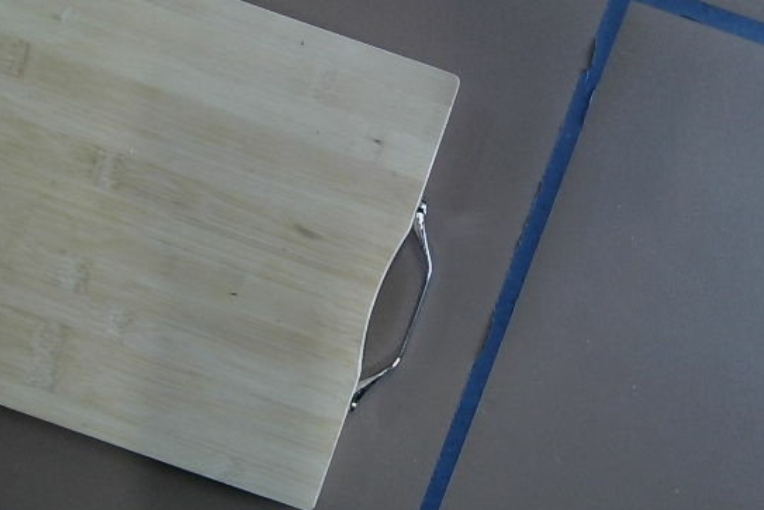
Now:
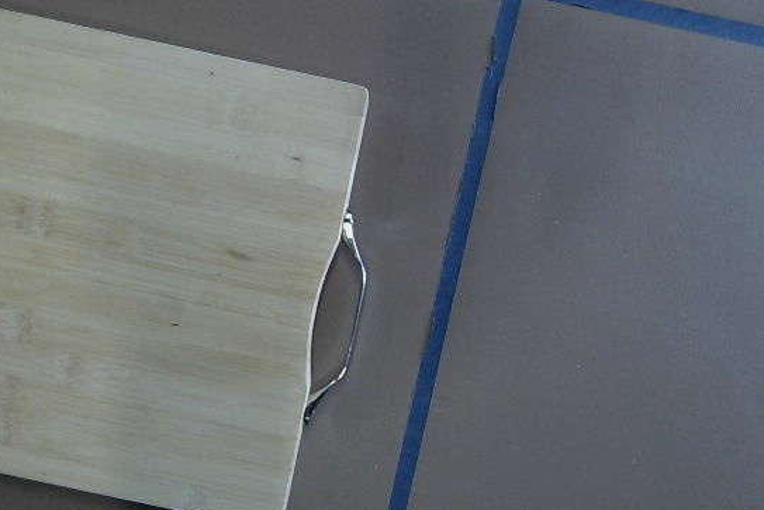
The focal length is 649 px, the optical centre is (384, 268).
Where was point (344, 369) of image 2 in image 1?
[397, 360]
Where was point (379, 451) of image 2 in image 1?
[420, 446]
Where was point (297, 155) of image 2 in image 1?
[378, 137]
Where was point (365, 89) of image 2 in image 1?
[456, 77]
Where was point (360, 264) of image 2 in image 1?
[427, 256]
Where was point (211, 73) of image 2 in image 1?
[301, 43]
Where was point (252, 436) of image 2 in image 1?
[296, 415]
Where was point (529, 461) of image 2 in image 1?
[571, 476]
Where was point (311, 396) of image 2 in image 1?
[360, 383]
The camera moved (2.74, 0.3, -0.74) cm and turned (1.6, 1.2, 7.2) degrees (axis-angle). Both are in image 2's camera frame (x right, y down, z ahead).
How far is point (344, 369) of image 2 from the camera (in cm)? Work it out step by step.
Same point in image 1: (397, 360)
Lens distortion: small
Corrected for the turn = (397, 360) rotated by (-1.6, -1.2, -7.2) degrees = (396, 377)
Parallax in x = 396 − 344 = 52 px
Pixels from centre = 396 − 384 = 12 px
Depth = (focal length × move right − pixels from centre × move ahead) ÷ parallax = (649 × 2.74 − 12 × (-0.74)) ÷ 52 = (1778.26 − (-8.88)) ÷ 52 = 1787.14 ÷ 52 = 34.4 cm
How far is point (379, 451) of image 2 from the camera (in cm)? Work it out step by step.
Same point in image 1: (420, 446)
Lens distortion: small
Corrected for the turn = (420, 446) rotated by (-1.6, -1.2, -7.2) degrees = (430, 460)
Parallax in x = 430 − 379 = 51 px
Pixels from centre = 430 − 384 = 46 px
Depth = (focal length × move right − pixels from centre × move ahead) ÷ parallax = (649 × 2.74 − 46 × (-0.74)) ÷ 51 = (1778.26 − (-34.04)) ÷ 51 = 1812.3 ÷ 51 = 35.5 cm
